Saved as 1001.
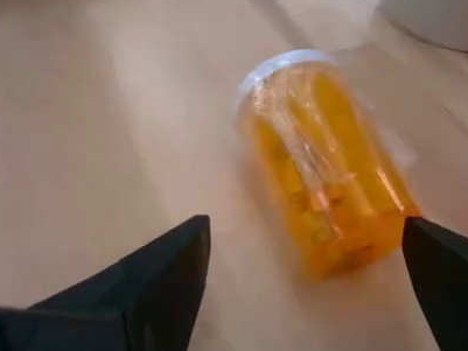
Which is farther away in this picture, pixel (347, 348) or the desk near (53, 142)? The desk near (53, 142) sits farther back.
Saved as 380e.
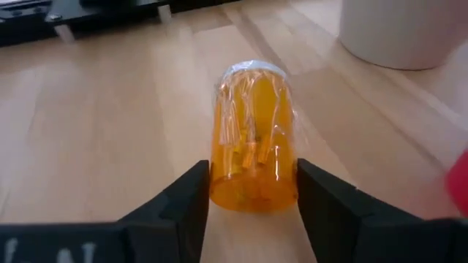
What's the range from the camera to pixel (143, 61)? About 22.2 cm.
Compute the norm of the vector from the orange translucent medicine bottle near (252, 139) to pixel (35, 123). Estimated: 17.9 cm.
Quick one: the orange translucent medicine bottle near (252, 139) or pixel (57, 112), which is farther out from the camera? That would be pixel (57, 112).
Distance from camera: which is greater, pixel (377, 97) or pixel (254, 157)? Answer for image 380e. Pixel (377, 97) is farther.
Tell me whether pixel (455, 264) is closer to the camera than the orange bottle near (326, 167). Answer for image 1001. Yes
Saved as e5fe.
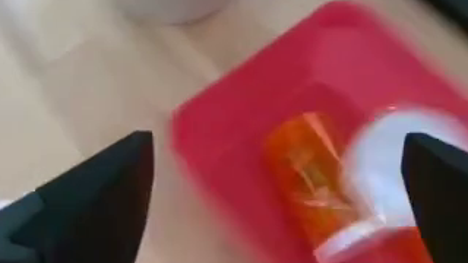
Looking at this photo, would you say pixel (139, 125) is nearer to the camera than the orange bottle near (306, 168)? No
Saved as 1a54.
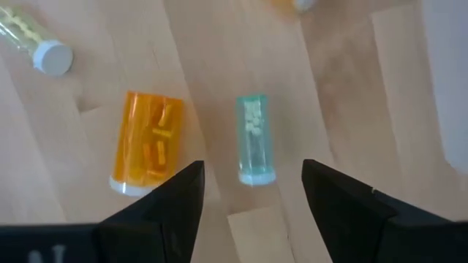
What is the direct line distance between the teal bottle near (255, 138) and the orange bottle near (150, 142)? Around 7.9 cm.
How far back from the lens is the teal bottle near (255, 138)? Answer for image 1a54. About 18.7 cm.
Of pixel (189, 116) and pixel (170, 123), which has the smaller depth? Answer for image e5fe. Pixel (189, 116) sits closer.
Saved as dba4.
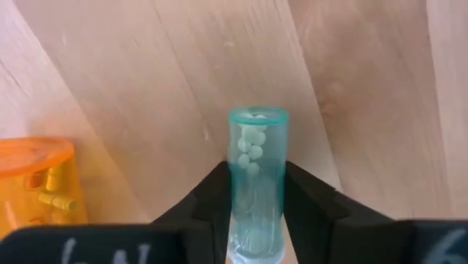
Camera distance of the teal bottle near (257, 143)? Maybe 9.2 cm.
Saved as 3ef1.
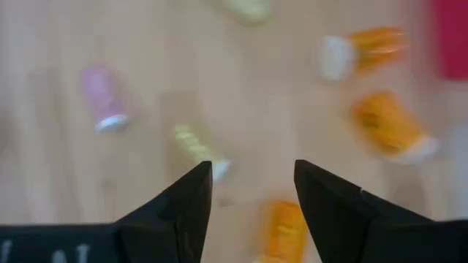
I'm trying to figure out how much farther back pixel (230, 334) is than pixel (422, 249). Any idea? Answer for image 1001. 2.8 cm.
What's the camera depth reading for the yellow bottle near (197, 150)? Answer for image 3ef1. 25.6 cm or so.
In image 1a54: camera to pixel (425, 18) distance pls About 16.7 cm from the camera.
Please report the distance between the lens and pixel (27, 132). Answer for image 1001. Close to 17.0 cm.
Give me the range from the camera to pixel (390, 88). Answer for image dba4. I'd estimate 10.5 cm.
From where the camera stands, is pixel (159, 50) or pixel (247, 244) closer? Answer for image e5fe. Looks like pixel (247, 244).
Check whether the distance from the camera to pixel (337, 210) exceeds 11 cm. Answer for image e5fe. Yes
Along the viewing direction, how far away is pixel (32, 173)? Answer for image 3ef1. Looks like 24.8 cm.
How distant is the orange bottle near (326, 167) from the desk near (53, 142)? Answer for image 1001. 11.7 cm or so.
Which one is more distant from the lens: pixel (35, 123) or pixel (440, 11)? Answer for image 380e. Pixel (35, 123), I'd say.
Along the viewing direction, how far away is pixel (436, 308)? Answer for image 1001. 8.4 cm.
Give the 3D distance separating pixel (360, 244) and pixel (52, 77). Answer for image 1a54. I'd say 24.6 cm.
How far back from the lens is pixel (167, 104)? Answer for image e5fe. I'd estimate 29.1 cm.
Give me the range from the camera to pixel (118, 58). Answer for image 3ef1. Roughly 25.0 cm from the viewpoint.
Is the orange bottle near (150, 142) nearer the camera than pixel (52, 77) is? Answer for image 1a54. Yes
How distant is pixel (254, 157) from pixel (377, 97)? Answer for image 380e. That's roughly 13.5 cm.
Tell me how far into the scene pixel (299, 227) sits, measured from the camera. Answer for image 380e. 11.9 cm or so.
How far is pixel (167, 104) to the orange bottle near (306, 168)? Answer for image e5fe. It comes to 9.8 cm.
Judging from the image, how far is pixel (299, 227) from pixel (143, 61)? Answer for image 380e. The distance is about 19.5 cm.
